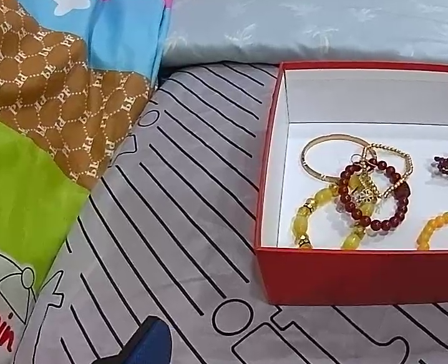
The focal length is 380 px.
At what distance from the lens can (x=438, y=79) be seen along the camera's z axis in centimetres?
27.8

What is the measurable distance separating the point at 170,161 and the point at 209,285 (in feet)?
0.431

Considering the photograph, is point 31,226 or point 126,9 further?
point 126,9

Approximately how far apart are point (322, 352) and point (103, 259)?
172 millimetres

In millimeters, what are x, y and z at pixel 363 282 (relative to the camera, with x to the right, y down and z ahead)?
(74, 54, 192)

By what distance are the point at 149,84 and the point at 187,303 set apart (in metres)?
0.271

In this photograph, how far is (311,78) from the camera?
30.8 centimetres

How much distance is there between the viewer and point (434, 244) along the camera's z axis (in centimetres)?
23.2

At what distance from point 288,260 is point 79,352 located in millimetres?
160

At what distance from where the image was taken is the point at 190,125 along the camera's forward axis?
1.213ft

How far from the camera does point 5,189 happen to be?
0.278m

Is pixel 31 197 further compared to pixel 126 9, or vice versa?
pixel 126 9

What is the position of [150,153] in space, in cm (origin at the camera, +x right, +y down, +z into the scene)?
(-7.0, -2.7, 35.4)

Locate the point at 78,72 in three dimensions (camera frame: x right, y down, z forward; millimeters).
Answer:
(-168, -122, 401)

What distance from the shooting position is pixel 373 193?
26.1 cm

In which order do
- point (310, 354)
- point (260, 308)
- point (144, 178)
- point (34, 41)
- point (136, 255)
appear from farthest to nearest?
point (34, 41) → point (144, 178) → point (136, 255) → point (260, 308) → point (310, 354)

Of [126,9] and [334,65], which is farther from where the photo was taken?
[126,9]

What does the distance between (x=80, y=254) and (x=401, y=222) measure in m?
0.245

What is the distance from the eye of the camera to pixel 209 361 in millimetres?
213

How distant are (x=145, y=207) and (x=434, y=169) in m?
0.236

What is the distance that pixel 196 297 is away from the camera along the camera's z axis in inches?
9.62

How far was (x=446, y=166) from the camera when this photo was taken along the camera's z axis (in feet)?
0.869

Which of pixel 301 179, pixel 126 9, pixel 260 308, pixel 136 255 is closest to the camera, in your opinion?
pixel 260 308
